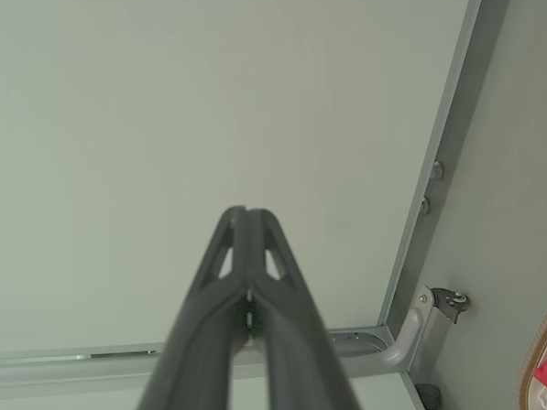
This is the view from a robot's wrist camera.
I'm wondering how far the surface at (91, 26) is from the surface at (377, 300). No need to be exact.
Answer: 78 cm
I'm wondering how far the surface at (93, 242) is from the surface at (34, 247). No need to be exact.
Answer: 10 cm
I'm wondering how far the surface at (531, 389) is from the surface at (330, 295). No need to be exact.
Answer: 50 cm
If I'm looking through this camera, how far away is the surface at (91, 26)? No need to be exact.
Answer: 59 cm
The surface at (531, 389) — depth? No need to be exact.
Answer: 51 cm
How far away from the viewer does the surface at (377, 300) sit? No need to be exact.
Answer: 101 cm
